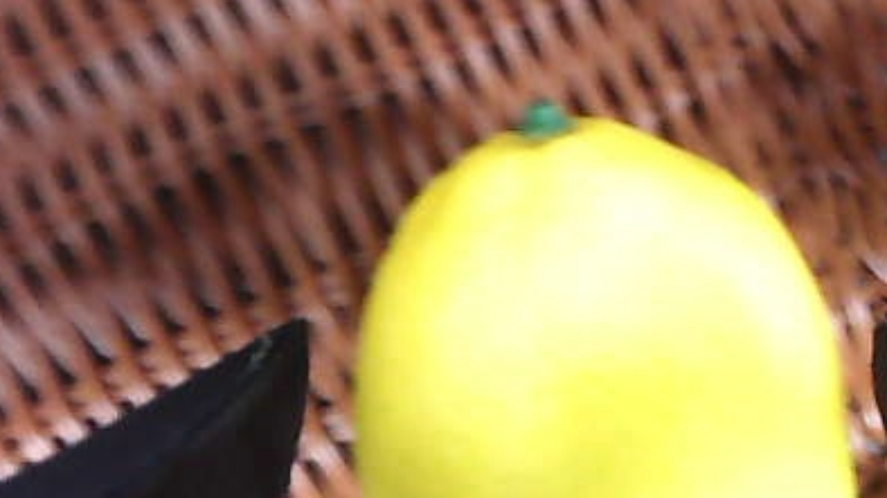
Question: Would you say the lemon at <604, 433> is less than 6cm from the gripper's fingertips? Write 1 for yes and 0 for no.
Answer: 1

